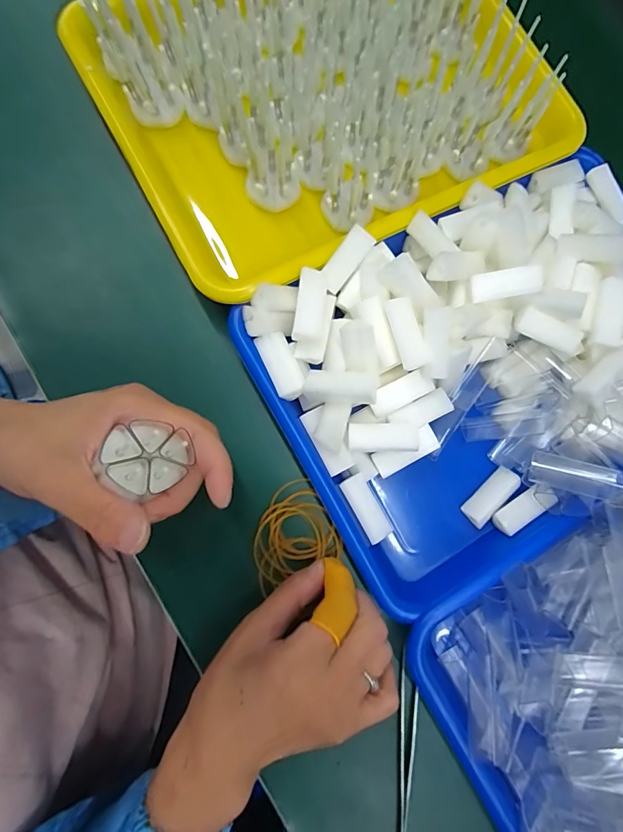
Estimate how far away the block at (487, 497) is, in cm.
29.9
